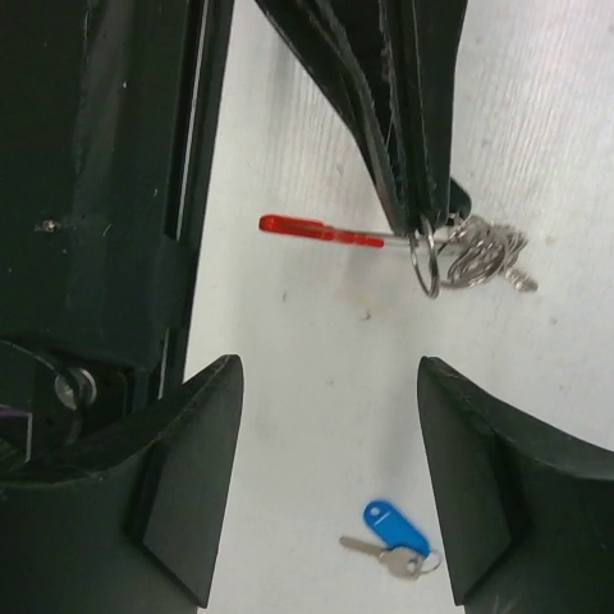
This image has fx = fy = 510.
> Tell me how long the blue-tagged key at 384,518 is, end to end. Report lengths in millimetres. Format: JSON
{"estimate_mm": 43}
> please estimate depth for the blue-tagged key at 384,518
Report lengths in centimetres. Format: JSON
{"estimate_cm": 31.3}
